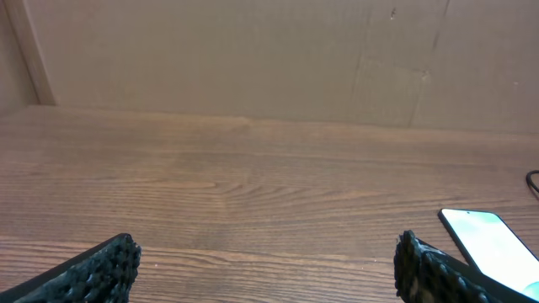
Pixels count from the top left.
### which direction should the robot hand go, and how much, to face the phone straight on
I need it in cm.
26 cm right / 17 cm down.

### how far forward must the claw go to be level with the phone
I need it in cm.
~16 cm.

